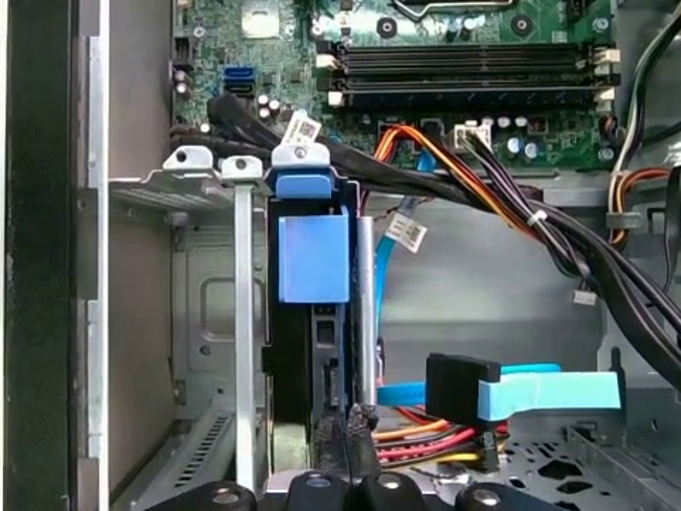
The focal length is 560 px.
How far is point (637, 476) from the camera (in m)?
0.259
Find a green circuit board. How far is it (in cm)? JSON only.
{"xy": [238, 17], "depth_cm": 31.3}
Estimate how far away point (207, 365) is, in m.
0.318
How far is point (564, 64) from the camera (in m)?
0.300
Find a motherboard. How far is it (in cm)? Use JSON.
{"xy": [442, 4], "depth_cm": 30.8}
